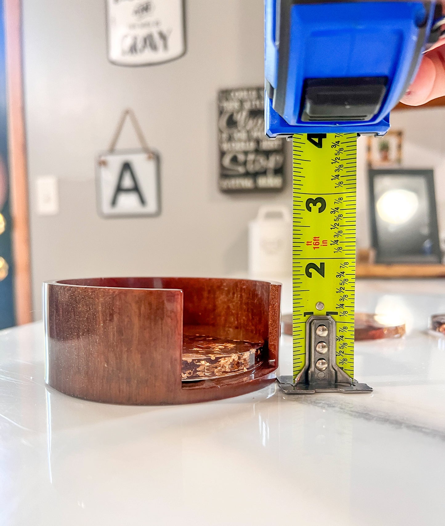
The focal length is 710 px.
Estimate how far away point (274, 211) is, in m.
1.91
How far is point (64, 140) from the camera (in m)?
2.03
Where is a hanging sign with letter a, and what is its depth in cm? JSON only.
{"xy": [129, 178], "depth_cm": 196.8}
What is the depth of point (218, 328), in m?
1.07
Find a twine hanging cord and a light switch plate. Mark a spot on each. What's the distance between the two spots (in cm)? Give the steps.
Twine hanging cord: pixel (136, 129), depth ≈ 196.9 cm
Light switch plate: pixel (47, 195), depth ≈ 204.1 cm
Gap in the image plane ≈ 31.8 cm
Depth gap = 204.1 - 196.9 = 7.2 cm
Distance = √(gap in the image plane² + depth gap²) = √(31.8² + 7.2²) = 32.6 cm
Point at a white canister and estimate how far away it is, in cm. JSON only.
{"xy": [271, 242], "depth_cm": 181.0}
